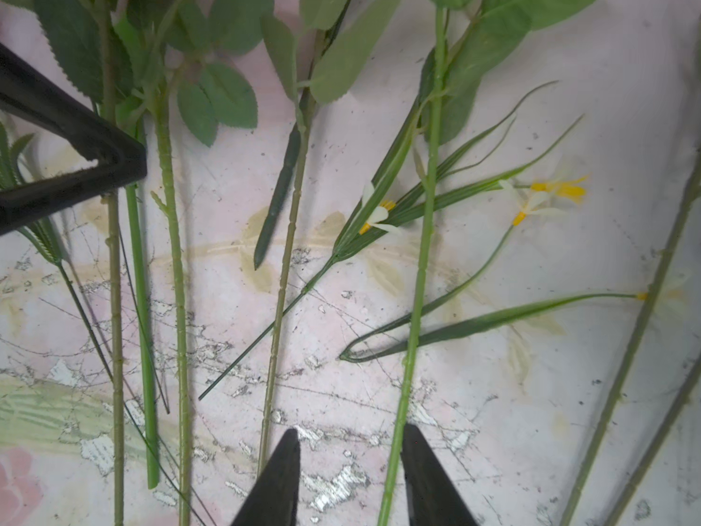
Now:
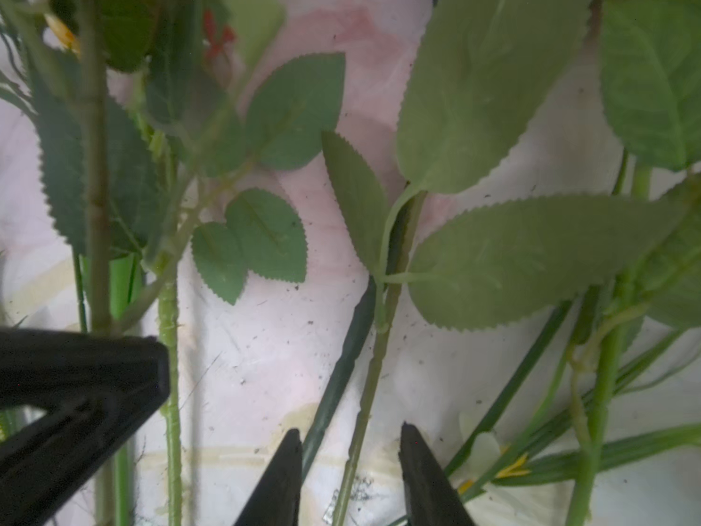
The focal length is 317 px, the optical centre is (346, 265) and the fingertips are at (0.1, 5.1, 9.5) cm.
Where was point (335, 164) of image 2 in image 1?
[269, 36]
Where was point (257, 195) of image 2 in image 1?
[220, 67]
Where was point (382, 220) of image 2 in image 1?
[291, 47]
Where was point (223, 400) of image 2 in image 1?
[207, 214]
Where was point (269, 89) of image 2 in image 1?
out of view
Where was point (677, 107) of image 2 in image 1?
out of view
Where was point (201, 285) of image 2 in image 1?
[186, 138]
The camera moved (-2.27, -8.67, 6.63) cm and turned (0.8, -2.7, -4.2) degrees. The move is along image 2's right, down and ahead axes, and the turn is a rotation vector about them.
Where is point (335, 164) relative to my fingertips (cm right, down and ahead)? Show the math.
Same point in image 1: (269, 36)
Lens distortion: small, but non-square pixels can throw off triangulation
Estimated depth ≈ 11.6 cm
Right of the camera ≈ -0.4 cm
Down from the camera ≈ -3.5 cm
From the fingertips = (right, down, depth) - fingertips = (-0.4, -3.5, 11.6) - (0.1, 5.1, 9.5) = (-0.5, -8.6, 2.1) cm
Between the fingers? no
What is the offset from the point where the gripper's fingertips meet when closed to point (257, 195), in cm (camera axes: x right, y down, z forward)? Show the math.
Same point in image 1: (220, 67)
Lens distortion: small, but non-square pixels can throw off triangulation
Estimated depth ≈ 13.0 cm
Right of the camera ≈ -3.7 cm
Down from the camera ≈ -2.7 cm
From the fingertips = (right, down, depth) - fingertips = (-3.7, -2.7, 13.0) - (0.1, 5.1, 9.5) = (-3.8, -7.8, 3.5) cm
Between the fingers? no
